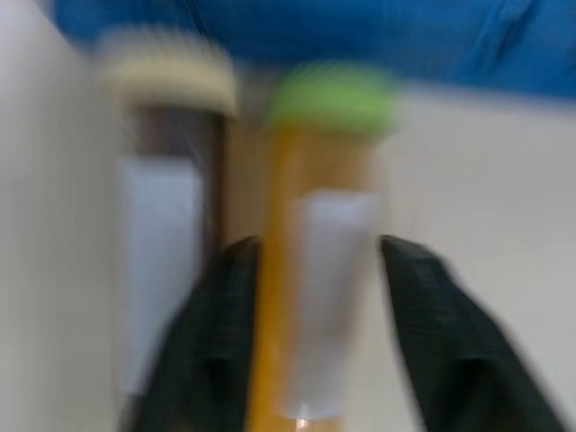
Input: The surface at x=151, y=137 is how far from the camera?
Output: 0.095 metres
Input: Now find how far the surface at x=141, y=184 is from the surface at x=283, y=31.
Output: 0.055 metres
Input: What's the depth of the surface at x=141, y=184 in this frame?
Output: 0.095 metres
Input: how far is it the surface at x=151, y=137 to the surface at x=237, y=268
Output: 0.042 metres
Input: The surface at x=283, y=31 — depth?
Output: 0.091 metres
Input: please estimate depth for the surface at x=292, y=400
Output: 0.103 metres
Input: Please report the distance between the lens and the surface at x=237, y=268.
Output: 0.090 metres
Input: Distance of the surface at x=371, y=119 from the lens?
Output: 0.093 metres
